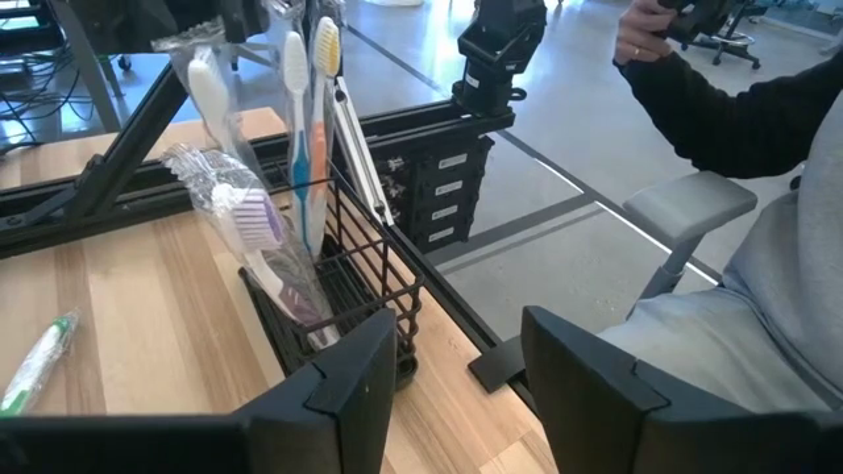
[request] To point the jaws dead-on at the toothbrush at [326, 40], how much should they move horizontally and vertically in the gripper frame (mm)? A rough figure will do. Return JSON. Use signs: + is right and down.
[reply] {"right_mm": -64, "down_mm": -79}
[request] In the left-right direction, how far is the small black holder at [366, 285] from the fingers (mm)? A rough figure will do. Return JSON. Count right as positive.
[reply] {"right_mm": -58}
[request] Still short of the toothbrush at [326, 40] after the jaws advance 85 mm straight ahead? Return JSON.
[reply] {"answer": true}
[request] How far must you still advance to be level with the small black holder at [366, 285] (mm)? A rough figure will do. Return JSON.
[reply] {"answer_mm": 219}
